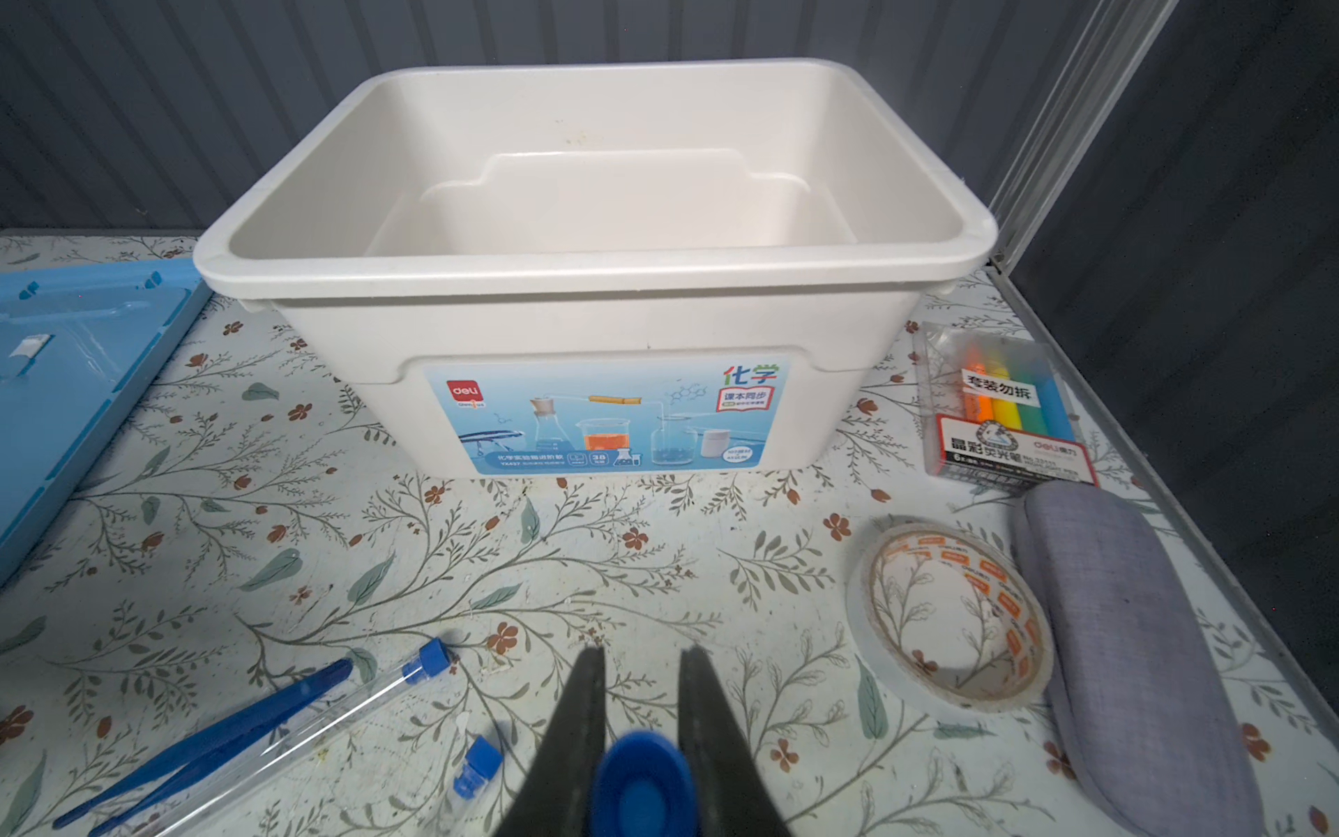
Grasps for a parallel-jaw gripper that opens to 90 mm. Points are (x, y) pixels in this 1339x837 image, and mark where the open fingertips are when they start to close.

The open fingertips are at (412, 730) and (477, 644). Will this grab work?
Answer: No

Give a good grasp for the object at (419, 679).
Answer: [[418, 635], [437, 703]]

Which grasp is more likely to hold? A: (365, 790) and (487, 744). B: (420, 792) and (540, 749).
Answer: B

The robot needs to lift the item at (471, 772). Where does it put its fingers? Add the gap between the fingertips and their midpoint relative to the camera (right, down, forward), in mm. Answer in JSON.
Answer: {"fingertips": [[451, 743], [508, 801]], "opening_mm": 38, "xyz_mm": [-77, 159, 219]}

